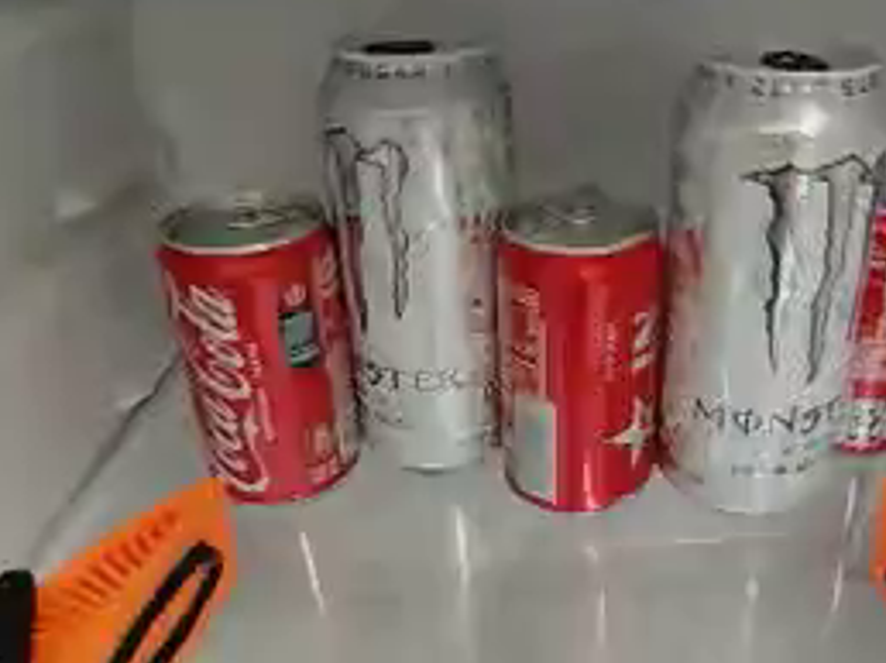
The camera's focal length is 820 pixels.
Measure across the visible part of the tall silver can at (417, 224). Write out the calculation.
Actual size ≈ 15.6 cm
Edges: (417, 39), (417, 468)
Size in the image = 468 − 39 = 429 px
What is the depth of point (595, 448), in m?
0.280
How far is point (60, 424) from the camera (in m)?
0.294
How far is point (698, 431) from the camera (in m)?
0.282
